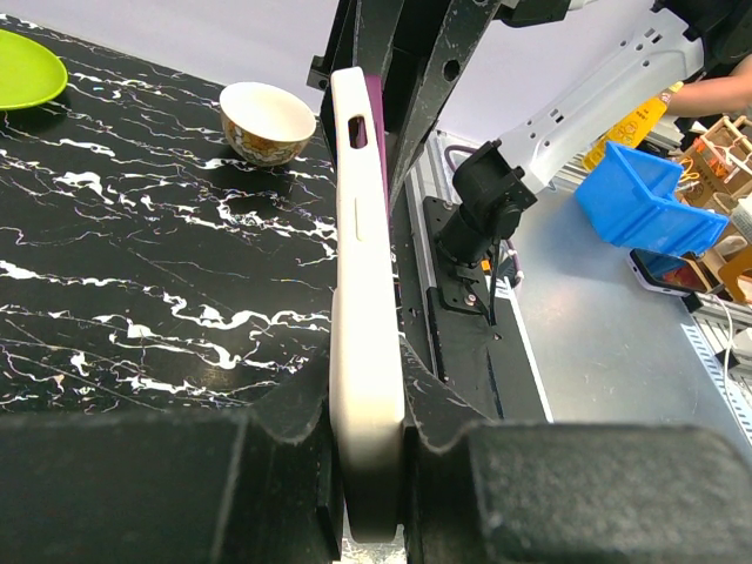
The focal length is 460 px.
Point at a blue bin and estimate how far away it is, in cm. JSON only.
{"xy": [628, 200], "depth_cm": 76.2}
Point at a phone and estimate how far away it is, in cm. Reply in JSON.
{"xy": [662, 273], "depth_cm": 79.2}
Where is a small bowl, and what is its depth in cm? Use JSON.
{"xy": [267, 122], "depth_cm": 58.1}
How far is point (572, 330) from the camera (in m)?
0.619
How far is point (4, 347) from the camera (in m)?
0.337
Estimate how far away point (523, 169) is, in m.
0.482
